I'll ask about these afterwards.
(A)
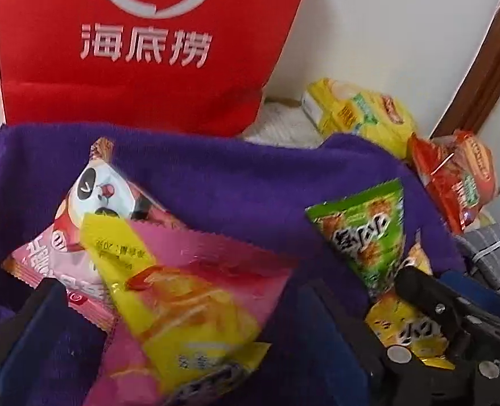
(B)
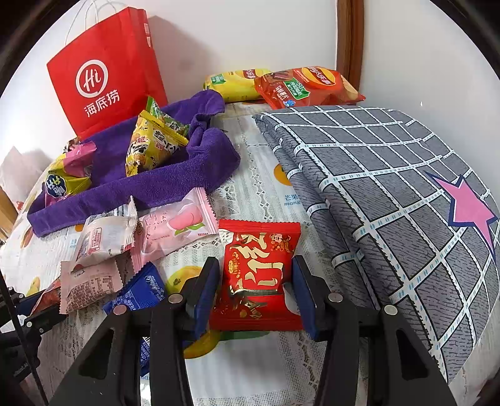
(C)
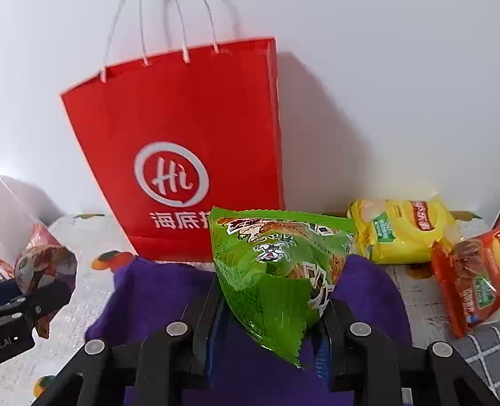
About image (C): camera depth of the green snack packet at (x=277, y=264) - 3.0 inches.
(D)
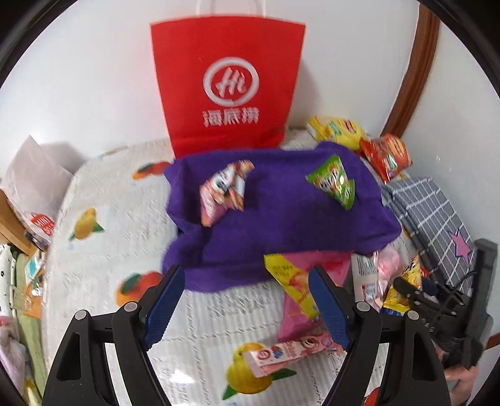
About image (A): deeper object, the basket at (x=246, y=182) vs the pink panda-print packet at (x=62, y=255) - The basket.
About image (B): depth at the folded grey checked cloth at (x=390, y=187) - 4.8 inches.
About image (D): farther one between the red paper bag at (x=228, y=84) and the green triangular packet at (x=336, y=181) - The green triangular packet.
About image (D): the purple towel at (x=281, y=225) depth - 10.8 inches.
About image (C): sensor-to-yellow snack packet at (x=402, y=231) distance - 12.8 inches.
